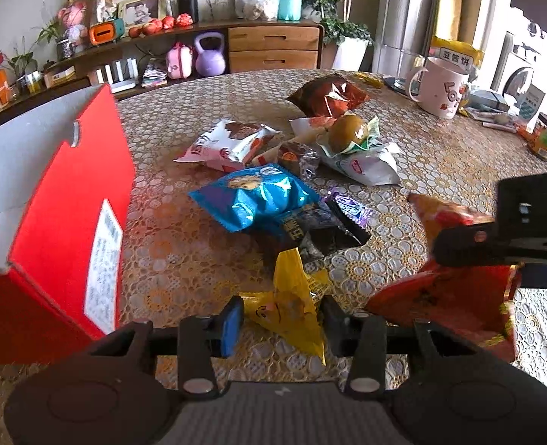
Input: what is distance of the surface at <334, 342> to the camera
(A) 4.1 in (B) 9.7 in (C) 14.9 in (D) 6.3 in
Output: A
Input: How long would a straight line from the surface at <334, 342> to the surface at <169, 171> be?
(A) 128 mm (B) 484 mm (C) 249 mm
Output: C
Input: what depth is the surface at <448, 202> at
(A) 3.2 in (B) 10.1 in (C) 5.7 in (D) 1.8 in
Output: C
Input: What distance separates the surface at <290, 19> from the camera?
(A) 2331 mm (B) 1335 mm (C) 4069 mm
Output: B
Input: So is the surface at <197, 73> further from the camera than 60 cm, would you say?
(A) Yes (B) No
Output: A
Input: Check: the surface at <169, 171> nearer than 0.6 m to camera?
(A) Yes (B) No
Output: A
